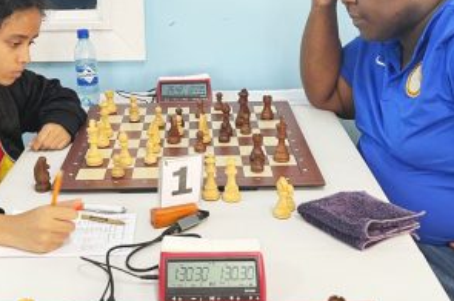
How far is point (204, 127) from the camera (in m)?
1.521
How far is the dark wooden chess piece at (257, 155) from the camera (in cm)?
133.8
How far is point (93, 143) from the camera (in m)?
1.403
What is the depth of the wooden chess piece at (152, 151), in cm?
140.6
